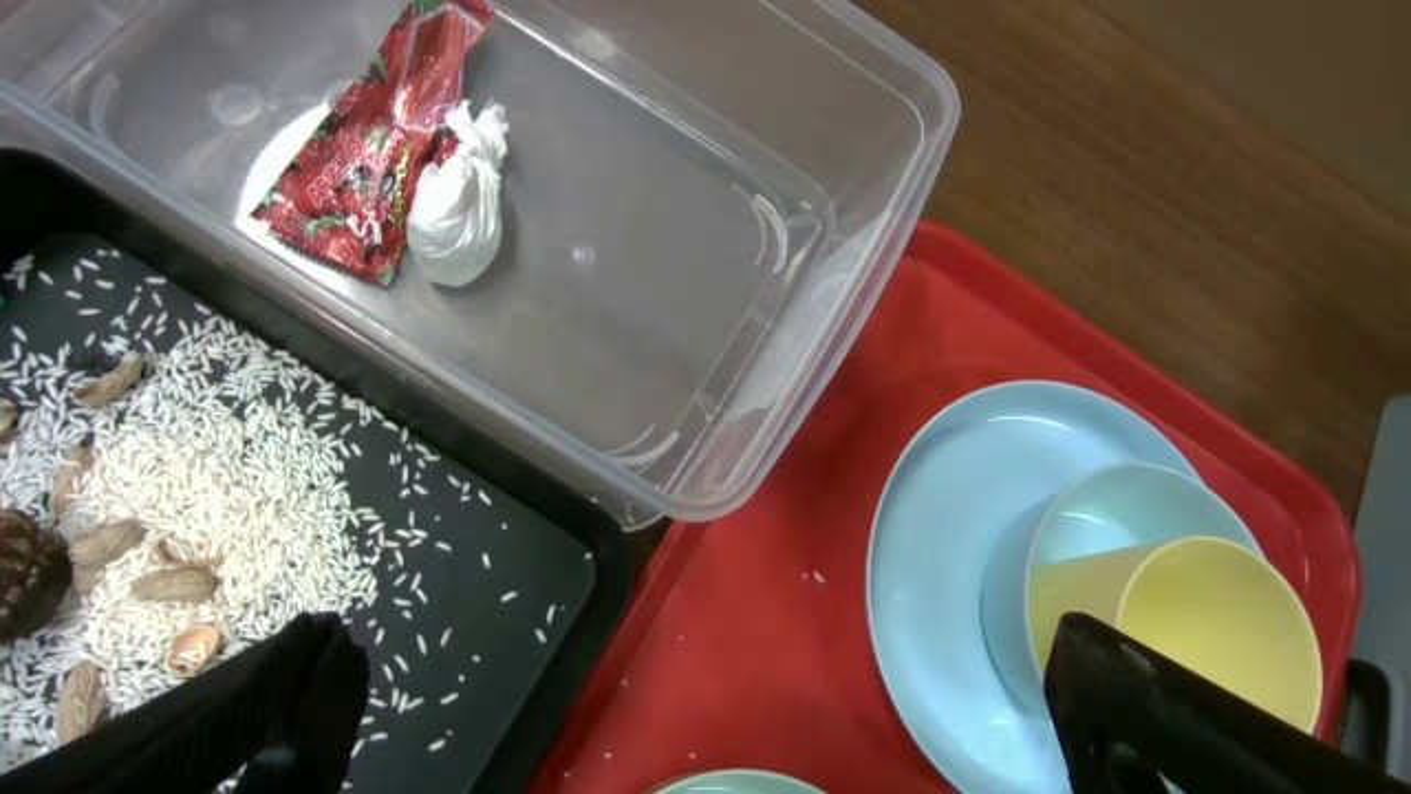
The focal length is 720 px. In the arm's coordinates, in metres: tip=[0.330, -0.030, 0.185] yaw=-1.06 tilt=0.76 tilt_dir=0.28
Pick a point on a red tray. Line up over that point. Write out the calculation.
Red tray: pixel (737, 682)
Where the gripper would land: (597, 620)
Gap right in the picture ≈ 0.057 m
Gap up in the picture ≈ -0.024 m
Picture right, in the arm's axes = (cos(yaw), sin(yaw)) = (cos(-1.06), sin(-1.06)) = (0.489, -0.872)
Picture up, in the arm's axes = (-sin(yaw), cos(yaw)) = (0.872, 0.489)
Move = gap right × picture right + gap up × picture up = 0.057 × (0.489, -0.872) + (-0.024) × (0.872, 0.489) = (0.007, -0.061) m
Goal = tip + move = (0.330, -0.030) + (0.007, -0.061) = (0.337, -0.091) m
Distance to move = √(0.007² + (-0.061)²) = 0.061 m
Lined up already (within 0.02 m)? 0.061 ≥ 0.02, so no
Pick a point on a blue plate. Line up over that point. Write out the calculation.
Blue plate: pixel (1030, 433)
Where the gripper would land: (597, 620)
Gap right in the picture ≈ 0.195 m
Gap up in the picture ≈ 0.084 m
Picture right, in the arm's axes = (cos(yaw), sin(yaw)) = (cos(-1.06), sin(-1.06)) = (0.489, -0.872)
Picture up, in the arm's axes = (-sin(yaw), cos(yaw)) = (0.872, 0.489)
Move = gap right × picture right + gap up × picture up = 0.195 × (0.489, -0.872) + 0.084 × (0.872, 0.489) = (0.169, -0.129) m
Goal = tip + move = (0.330, -0.030) + (0.169, -0.129) = (0.499, -0.159) m
Distance to move = √(0.169² + (-0.129)²) = 0.213 m
Lined up already (within 0.02 m)? 0.213 ≥ 0.02, so no
